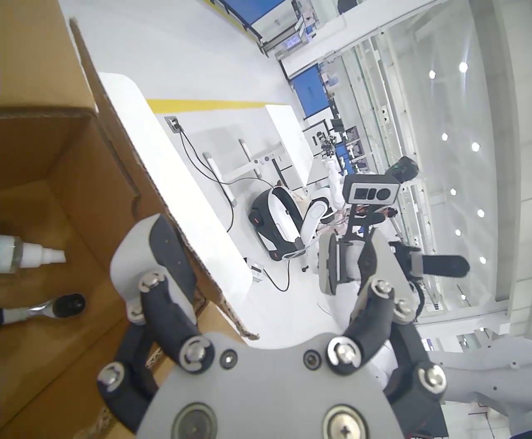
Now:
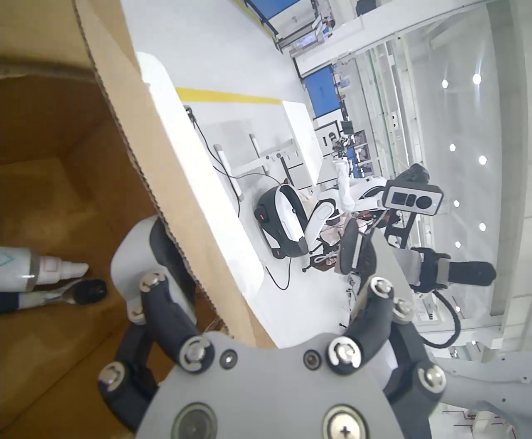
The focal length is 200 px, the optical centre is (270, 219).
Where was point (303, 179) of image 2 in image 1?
[294, 180]
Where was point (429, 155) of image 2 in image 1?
[422, 146]
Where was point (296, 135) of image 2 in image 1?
[282, 138]
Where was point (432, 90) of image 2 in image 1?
[420, 82]
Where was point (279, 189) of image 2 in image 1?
[272, 192]
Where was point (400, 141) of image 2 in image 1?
[392, 134]
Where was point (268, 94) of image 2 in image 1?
[255, 99]
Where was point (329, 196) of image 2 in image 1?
[322, 195]
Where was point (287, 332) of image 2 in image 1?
[287, 332]
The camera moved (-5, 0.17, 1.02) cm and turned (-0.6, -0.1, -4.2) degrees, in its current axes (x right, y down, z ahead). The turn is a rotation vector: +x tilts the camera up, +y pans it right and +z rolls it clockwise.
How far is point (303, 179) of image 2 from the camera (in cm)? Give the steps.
Match in image 1: (294, 180)
Lens distortion: small
Corrected for the turn = (294, 180) rotated by (0.6, 0.1, 4.2) degrees = (297, 180)
Disparity in x = 297 − 303 = -6 px, too small to triangulate
Depth ≈ 323.2 cm
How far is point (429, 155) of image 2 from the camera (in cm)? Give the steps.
Match in image 1: (422, 146)
Lens distortion: too large to triangulate
Depth ≈ 660.7 cm
